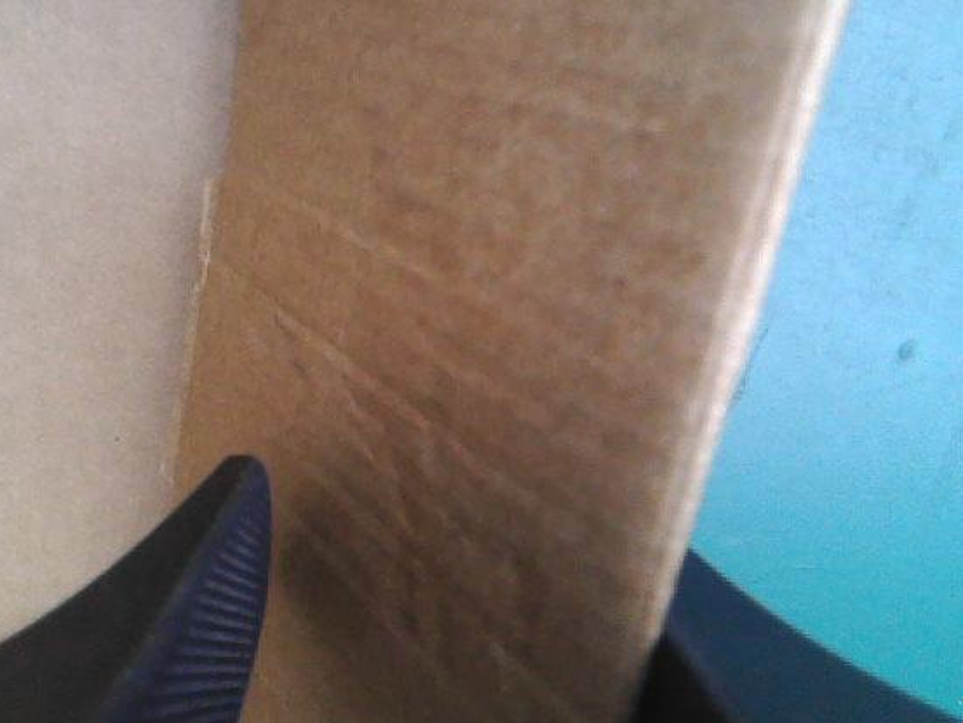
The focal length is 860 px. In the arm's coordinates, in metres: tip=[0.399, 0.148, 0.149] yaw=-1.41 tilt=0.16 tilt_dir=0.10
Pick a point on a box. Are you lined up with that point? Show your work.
Box: at (511, 178)
Where the gripper would land: (413, 520)
Gap right in the image ≈ 0.009 m
Gap up in the image ≈ 0.050 m
Image right, in the arm's axes = (cos(yaw), sin(yaw)) = (cos(-1.41), sin(-1.41)) = (0.160, -0.987)
Image up, in the arm's axes = (-sin(yaw), cos(yaw)) = (0.987, 0.160)
Move = gap right × image right + gap up × image up = 0.009 × (0.160, -0.987) + 0.050 × (0.987, 0.160) = (0.051, -0.001) m
New position = tip + move = (0.399, 0.148) + (0.051, -0.001) = (0.450, 0.147) m
Distance to move = √(0.051² + (-0.001)²) = 0.051 m
Lined up (within 0.02 m)? 0.051 ≥ 0.02, so no
